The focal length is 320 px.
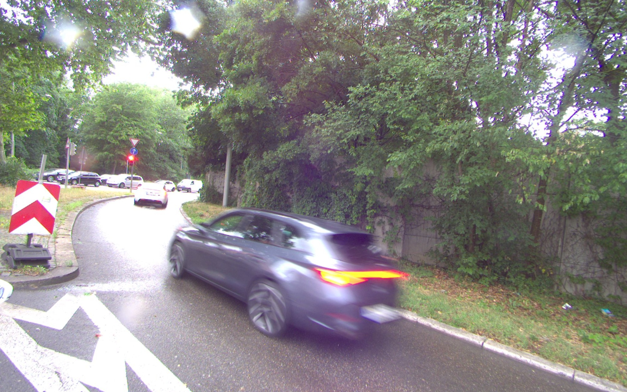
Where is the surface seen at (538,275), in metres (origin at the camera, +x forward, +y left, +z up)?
(7.74, -5.38, -1.65)

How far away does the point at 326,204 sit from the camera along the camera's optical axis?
32.3 ft

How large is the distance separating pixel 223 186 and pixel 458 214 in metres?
20.8

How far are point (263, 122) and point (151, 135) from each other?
54197mm

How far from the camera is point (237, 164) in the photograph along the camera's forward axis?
25.3 metres

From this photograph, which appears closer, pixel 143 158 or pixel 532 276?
pixel 532 276

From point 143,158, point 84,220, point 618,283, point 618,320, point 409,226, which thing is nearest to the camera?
point 618,320

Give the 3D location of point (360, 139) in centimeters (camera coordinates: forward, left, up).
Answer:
(719, -100, 140)

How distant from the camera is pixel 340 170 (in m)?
9.76

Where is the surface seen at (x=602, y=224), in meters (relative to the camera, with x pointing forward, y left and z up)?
(7.15, -6.38, -0.43)

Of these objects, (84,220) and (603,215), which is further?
(84,220)

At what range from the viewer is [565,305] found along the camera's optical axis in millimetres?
6447

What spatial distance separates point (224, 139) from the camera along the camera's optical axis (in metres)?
21.2

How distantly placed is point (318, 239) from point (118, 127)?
59.5m

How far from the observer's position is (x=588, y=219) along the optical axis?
23.8ft

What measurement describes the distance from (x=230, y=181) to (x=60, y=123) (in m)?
50.5

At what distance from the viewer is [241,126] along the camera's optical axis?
10.1 m

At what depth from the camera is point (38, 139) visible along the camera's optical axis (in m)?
54.5

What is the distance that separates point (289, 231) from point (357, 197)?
4.64 meters

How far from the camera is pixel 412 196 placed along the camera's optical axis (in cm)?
875

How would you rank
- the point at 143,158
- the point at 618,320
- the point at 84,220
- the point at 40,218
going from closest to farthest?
the point at 40,218 → the point at 618,320 → the point at 84,220 → the point at 143,158

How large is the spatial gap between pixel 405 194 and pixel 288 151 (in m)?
3.22

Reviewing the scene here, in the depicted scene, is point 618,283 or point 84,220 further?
point 84,220
